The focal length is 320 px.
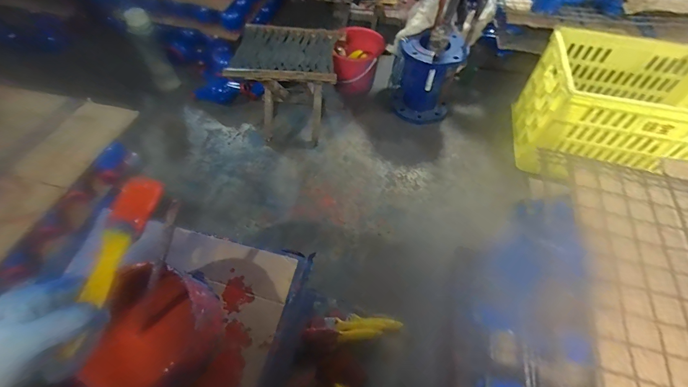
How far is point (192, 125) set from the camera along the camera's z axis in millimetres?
1143

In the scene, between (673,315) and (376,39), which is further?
(376,39)

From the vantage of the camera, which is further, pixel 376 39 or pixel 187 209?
pixel 376 39

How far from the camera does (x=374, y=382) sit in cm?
65.1

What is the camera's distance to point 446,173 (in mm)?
1031

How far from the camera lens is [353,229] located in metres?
0.90

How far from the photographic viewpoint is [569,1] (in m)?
0.94

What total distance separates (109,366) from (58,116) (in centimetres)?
63.8

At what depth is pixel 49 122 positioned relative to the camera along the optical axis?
76.5cm

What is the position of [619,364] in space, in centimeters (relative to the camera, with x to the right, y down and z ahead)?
(29.7, 18.4, 34.6)

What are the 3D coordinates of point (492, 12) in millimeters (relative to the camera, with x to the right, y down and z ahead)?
(489, -597, 1059)

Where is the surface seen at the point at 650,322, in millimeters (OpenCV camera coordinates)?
(351, 148, 369)

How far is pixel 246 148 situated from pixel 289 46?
13.79 inches

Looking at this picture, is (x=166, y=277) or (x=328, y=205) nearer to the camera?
(x=166, y=277)

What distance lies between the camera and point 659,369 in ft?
1.13

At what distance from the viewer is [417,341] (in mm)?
678

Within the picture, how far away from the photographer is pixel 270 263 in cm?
52.8

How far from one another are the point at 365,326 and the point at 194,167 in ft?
2.35

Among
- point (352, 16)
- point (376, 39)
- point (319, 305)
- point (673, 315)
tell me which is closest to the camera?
point (673, 315)

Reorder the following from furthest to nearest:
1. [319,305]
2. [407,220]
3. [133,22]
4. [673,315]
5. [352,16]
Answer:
[352,16] → [133,22] → [407,220] → [319,305] → [673,315]

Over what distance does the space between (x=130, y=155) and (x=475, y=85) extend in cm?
119.8

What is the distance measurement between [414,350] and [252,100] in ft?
3.04

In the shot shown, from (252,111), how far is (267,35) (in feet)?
0.90
